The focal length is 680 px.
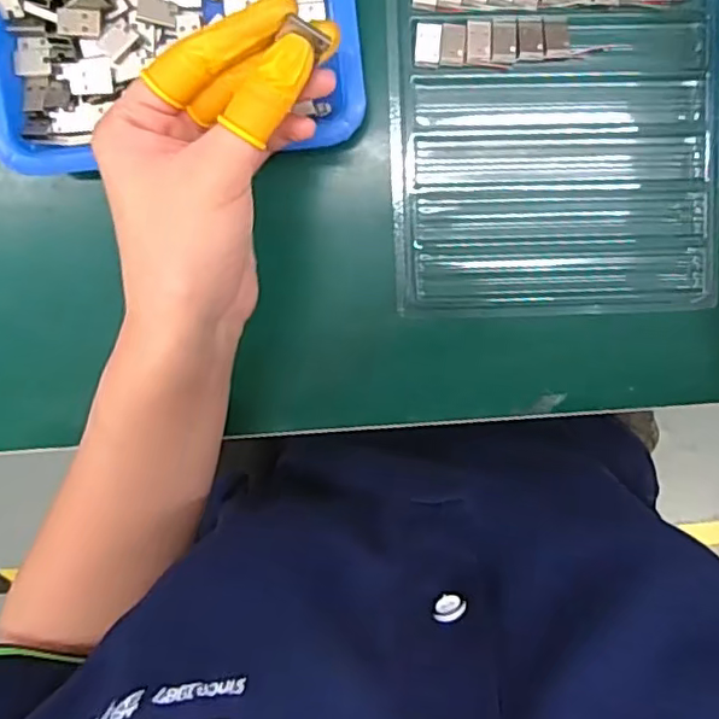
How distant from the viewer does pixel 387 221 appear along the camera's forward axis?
1.115 feet

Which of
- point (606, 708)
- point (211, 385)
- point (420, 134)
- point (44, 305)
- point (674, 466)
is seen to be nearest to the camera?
point (606, 708)

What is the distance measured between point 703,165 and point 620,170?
0.04 metres

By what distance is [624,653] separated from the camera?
21.5 cm

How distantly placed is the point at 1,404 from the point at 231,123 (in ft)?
0.71

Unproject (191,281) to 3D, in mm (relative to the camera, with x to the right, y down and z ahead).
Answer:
(-59, -30, 249)

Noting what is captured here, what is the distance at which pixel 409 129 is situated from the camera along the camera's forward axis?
32.5 cm

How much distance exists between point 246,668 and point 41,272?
9.28 inches

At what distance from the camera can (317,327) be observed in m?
0.37

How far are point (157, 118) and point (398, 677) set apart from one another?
0.674ft

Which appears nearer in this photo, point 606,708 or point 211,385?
point 606,708

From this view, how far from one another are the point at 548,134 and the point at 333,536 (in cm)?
21.9

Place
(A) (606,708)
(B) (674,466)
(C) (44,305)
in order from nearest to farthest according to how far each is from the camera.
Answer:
(A) (606,708) → (C) (44,305) → (B) (674,466)

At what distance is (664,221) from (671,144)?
0.04m

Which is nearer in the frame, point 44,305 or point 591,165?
point 591,165

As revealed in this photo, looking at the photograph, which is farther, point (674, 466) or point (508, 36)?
point (674, 466)

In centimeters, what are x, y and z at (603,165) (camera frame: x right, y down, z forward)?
(12.7, -10.1, 32.8)

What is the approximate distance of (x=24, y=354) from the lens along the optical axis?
0.37 meters

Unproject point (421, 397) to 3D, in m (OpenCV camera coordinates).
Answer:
(0.034, 0.018, 0.352)

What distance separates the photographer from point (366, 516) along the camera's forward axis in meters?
0.27

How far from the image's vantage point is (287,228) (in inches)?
14.31

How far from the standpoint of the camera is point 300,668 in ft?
0.71

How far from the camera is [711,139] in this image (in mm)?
311
